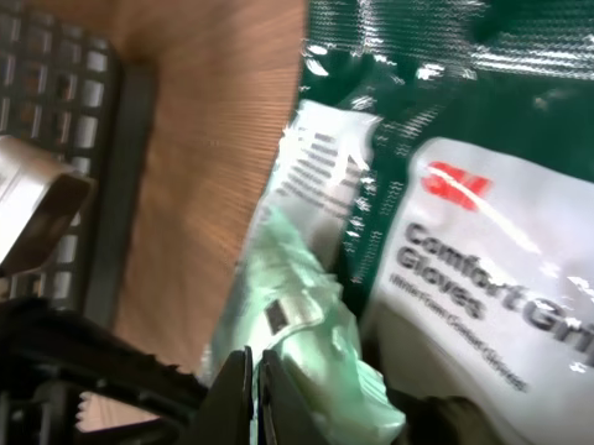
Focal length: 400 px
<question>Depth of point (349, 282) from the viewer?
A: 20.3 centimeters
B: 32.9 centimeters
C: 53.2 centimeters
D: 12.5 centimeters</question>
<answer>D</answer>
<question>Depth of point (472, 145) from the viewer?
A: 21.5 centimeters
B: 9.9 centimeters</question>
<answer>B</answer>
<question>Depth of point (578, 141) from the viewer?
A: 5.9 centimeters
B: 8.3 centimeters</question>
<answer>B</answer>
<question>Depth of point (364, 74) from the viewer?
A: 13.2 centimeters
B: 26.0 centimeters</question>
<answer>A</answer>
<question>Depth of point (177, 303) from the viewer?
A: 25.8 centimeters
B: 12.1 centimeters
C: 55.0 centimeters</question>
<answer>A</answer>
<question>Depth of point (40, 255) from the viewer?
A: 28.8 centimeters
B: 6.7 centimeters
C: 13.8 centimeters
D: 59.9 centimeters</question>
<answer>C</answer>
